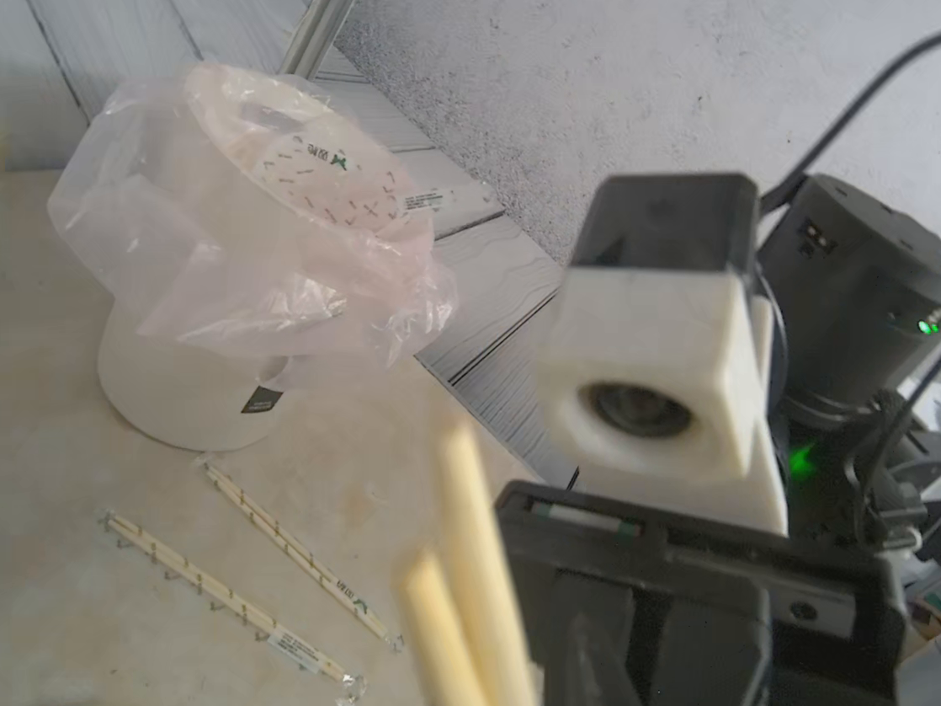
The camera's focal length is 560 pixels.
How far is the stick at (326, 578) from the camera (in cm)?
44.8
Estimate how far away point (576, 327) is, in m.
0.09
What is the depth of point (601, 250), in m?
0.10
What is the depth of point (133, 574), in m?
0.38
